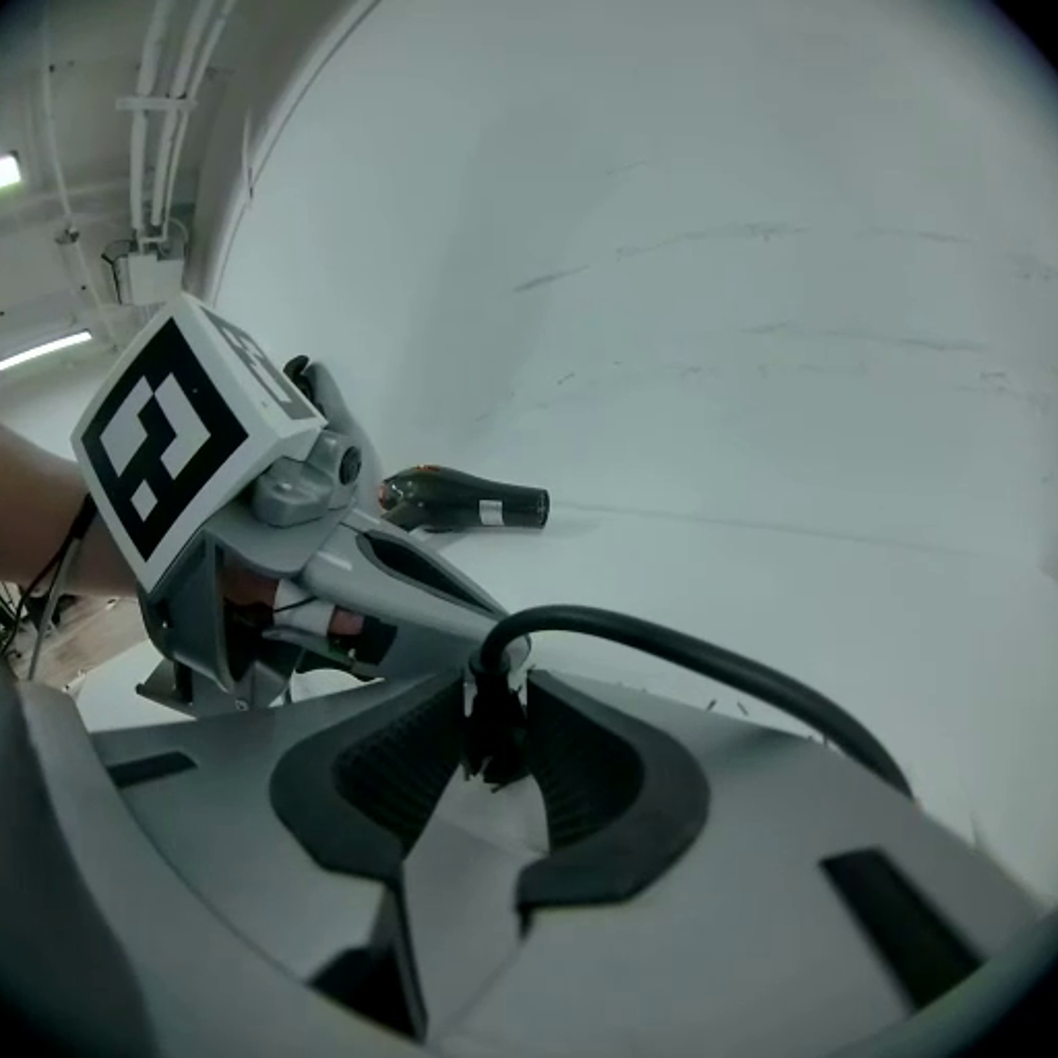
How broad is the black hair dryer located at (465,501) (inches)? about 2.7 in
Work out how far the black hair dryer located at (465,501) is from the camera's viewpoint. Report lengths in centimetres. about 36.5 cm
